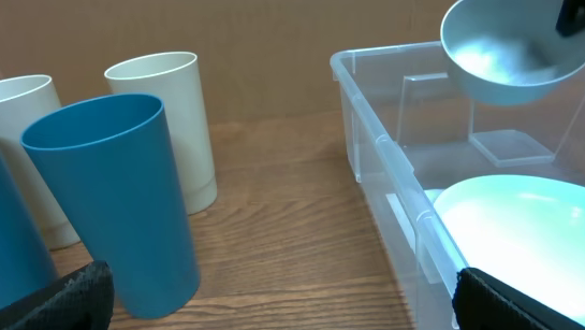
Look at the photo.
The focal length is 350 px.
Is the spot at 524,30 more distant from the camera than 60cm? no
Tell me the distance from the viewpoint to the spot at 268,263. roughly 32.5cm
Need depth of the spot at 14,321 from the camera. roughly 6.3cm
Find the difference in distance from the camera, the spot at 287,114 versus the spot at 535,259. roughly 33.5cm
Looking at this photo, what's the depth of the spot at 503,153? roughly 44.2cm
Depth estimate for the spot at 86,168, please. roughly 20.2cm
How much distance lies between the spot at 86,168 and the spot at 535,259, point to point? roughly 33.6cm
